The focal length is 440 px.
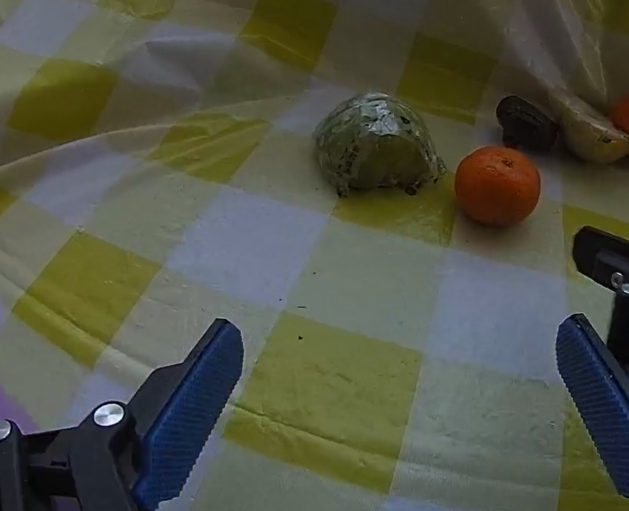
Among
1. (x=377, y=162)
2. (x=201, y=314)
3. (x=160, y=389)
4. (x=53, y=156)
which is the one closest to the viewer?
(x=160, y=389)

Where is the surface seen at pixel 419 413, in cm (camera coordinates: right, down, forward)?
(3.4, 5.5, 14.3)

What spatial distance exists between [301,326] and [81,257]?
10.9 cm

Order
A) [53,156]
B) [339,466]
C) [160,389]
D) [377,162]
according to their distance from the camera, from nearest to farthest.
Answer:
[160,389] < [339,466] < [377,162] < [53,156]

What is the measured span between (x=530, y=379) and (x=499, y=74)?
205mm

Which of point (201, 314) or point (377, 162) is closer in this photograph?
point (201, 314)

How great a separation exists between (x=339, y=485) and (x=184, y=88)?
0.234 m

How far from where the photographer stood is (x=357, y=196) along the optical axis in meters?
0.214

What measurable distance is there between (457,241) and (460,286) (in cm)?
2.6

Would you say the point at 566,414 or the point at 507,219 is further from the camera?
the point at 507,219

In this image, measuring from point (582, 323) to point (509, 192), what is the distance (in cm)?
9.8

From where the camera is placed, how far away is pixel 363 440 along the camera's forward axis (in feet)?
0.450

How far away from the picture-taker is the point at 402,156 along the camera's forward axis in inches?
7.95

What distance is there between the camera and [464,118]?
0.863ft

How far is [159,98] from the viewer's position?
0.813 ft

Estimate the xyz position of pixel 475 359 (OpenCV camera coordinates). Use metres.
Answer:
(0.059, 0.040, 0.156)

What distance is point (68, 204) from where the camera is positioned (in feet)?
0.681

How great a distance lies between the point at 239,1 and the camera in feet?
0.891

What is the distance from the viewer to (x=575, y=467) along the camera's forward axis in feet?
0.403

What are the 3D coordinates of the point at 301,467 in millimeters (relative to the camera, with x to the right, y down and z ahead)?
(-7, 68, 132)

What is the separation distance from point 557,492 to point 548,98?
228mm

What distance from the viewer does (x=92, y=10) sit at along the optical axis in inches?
9.61
